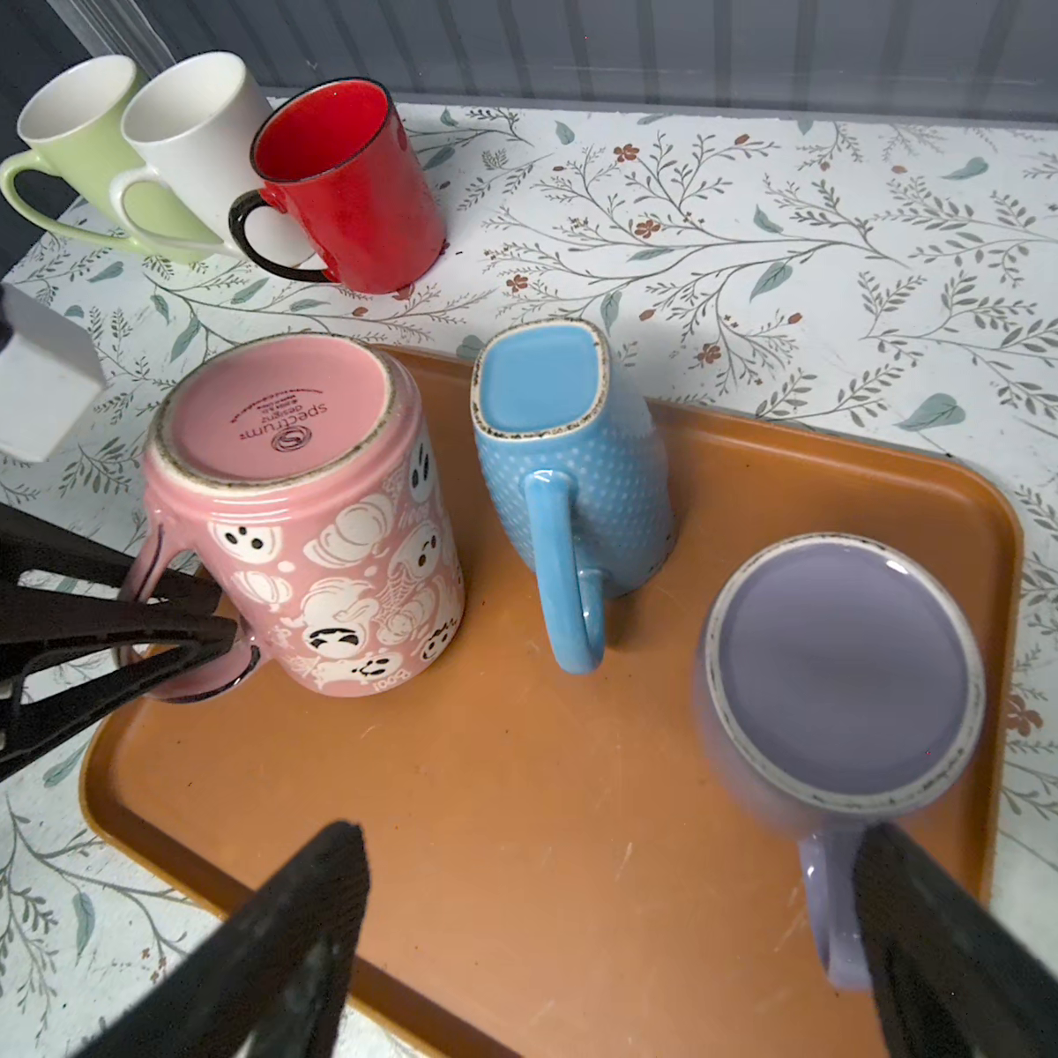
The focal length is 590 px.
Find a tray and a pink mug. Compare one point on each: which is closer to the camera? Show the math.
Tray: at (528, 778), depth ≈ 25.2 cm
Pink mug: at (336, 549), depth ≈ 20.0 cm
Compare the depths: 20.0 < 25.2
Closer: pink mug
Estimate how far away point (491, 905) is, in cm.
23.4
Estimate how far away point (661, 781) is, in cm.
24.1
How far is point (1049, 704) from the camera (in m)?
0.230
